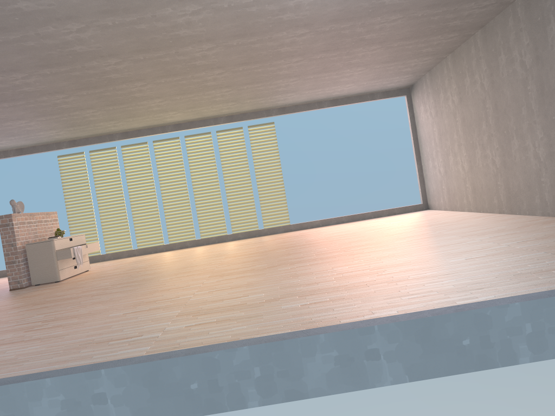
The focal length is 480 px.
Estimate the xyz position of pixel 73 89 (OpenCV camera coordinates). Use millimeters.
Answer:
(-2602, -1514, 6146)

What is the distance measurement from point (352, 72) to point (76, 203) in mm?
5932

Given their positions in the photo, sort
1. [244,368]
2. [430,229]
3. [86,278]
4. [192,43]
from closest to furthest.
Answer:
[244,368] → [192,43] → [430,229] → [86,278]

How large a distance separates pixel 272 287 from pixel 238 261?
6.97 feet

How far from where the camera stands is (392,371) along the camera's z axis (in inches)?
72.3

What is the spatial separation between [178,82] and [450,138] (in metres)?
4.45

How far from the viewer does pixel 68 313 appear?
13.2 feet

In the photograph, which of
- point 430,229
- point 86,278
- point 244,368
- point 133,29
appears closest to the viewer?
point 244,368

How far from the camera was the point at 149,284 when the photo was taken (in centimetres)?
510

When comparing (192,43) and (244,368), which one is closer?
(244,368)

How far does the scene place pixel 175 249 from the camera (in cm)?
957

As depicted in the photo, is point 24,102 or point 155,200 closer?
point 24,102

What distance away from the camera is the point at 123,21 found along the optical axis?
432 cm

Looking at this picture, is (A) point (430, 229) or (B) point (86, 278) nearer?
(A) point (430, 229)

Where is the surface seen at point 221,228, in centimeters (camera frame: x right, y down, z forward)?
(-112, 42, 963)

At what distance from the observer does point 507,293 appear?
2510 mm

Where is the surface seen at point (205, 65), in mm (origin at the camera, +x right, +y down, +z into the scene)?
(-906, -1781, 6017)

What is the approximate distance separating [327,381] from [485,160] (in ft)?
19.0

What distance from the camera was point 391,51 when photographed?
6727 mm

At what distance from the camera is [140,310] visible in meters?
3.66

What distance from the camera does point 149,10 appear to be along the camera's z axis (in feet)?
13.7

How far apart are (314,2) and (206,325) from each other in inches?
128

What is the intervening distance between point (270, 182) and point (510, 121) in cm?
480
